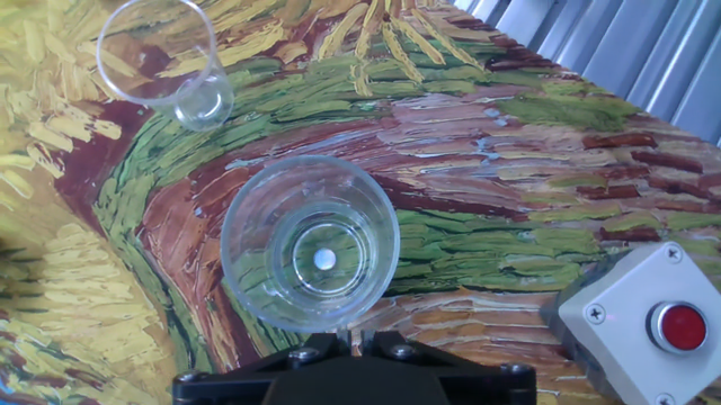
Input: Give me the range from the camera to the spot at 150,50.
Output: approx. 41.6 cm
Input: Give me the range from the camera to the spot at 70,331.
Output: approx. 37.5 cm
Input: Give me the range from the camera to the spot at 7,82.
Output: approx. 41.5 cm
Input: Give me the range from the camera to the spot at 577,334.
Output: approx. 32.2 cm
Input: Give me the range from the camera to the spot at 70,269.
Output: approx. 38.4 cm
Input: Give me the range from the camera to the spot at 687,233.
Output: approx. 38.5 cm
